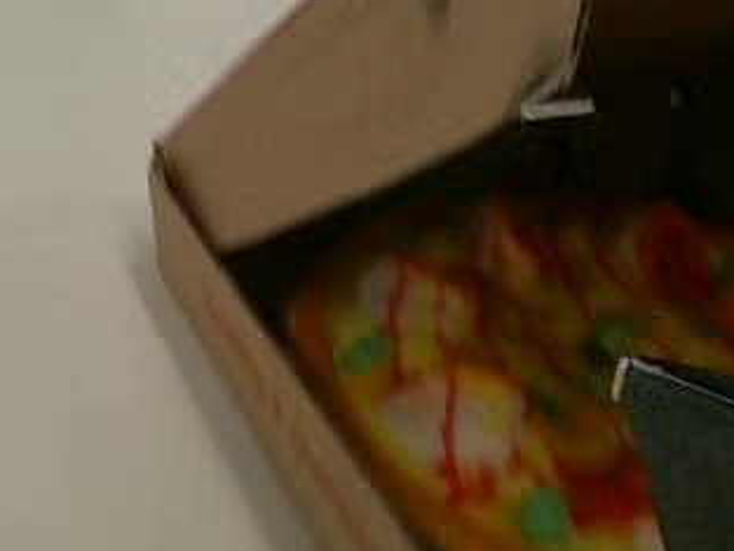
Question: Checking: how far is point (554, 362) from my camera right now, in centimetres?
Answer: Roughly 23.6 centimetres.

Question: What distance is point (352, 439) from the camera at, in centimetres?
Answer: Roughly 21.0 centimetres from the viewpoint.

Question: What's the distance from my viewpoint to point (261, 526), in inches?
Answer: Roughly 7.5 inches.

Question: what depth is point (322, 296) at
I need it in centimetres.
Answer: I'd say 25.1 centimetres.

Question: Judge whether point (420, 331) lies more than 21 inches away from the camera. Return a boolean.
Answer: false

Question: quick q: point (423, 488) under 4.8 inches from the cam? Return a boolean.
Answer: false

